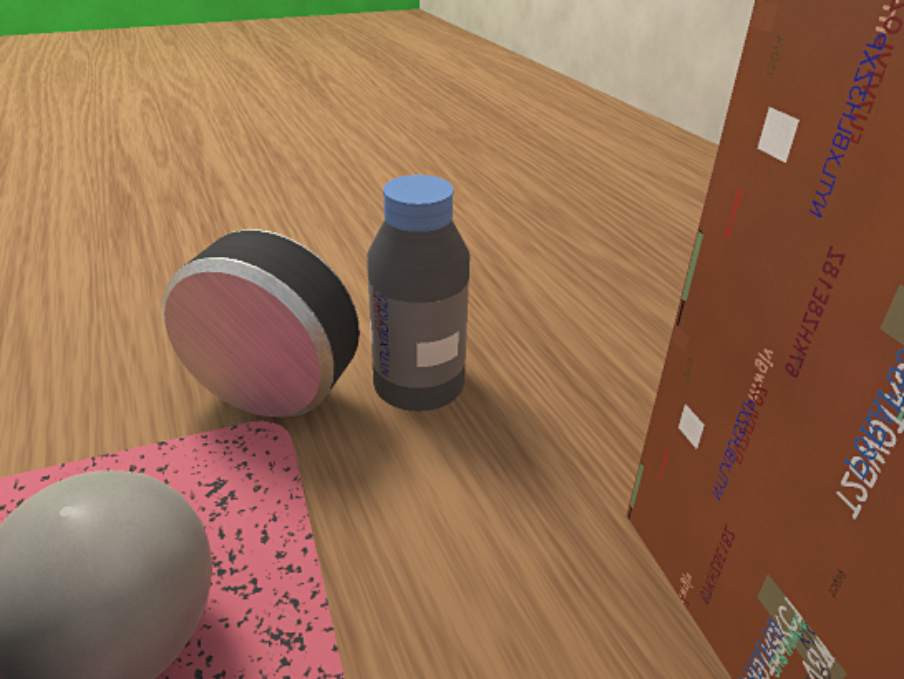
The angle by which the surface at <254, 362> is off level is 90 deg.
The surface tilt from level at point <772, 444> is 90 deg.
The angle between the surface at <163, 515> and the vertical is 43 deg.
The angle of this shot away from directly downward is 53 deg.
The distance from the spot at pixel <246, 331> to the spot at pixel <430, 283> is 81 mm.
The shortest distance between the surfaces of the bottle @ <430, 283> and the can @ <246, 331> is 8 mm.
